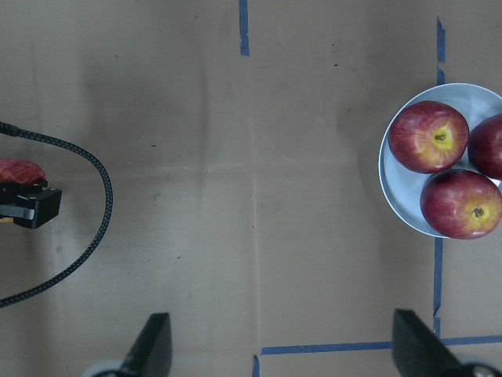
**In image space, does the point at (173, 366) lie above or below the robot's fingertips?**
In the picture, the point at (173, 366) is below the robot's fingertips.

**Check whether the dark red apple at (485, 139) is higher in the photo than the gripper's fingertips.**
Yes.

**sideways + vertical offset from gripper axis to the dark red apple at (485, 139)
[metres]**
Shift 0.241 metres to the right and 0.090 metres up.

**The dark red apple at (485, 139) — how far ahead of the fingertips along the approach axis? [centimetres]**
24.4 centimetres along the approach axis.

